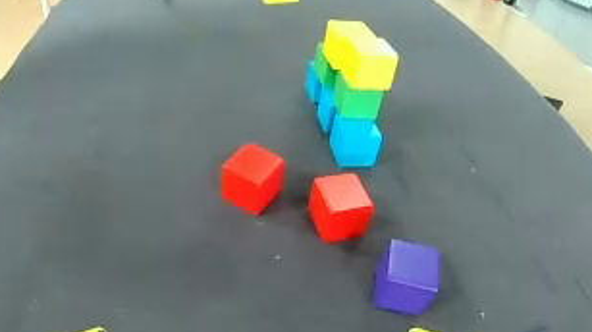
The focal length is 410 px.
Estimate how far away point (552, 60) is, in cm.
264.7
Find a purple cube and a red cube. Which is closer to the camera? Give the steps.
Purple cube: at (407, 273), depth ≈ 20.8 cm
Red cube: at (253, 172), depth ≈ 25.5 cm
Comparison: 20.8 < 25.5
Closer to the camera: purple cube
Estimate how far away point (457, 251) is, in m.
0.256
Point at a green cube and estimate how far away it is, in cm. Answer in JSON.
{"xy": [357, 105], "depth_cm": 29.1}
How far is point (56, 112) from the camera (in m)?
0.336
